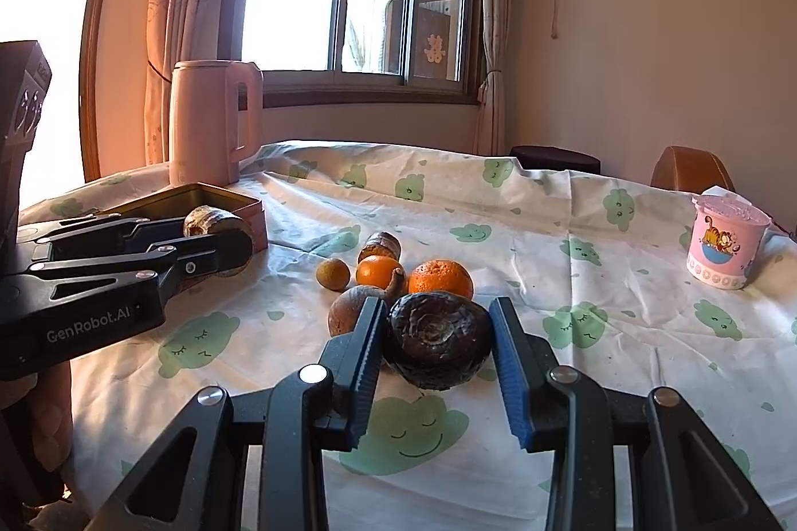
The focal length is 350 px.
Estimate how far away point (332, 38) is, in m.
1.478
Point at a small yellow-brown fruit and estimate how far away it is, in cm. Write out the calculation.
Location: (333, 274)
Edge pixels: (317, 267), (349, 281)
Size in the image = √((349 − 317)² + (281 − 267)²) = 35 px
True size ≈ 2.8 cm
Depth = focal length × true size / size in the image = 350 × 2.8 / 35 = 28.0 cm
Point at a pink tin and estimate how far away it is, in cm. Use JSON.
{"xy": [728, 230], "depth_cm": 27.0}
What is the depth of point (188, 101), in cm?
44.2
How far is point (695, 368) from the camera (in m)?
0.182
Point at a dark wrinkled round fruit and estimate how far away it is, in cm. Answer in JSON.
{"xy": [438, 336], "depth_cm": 10.4}
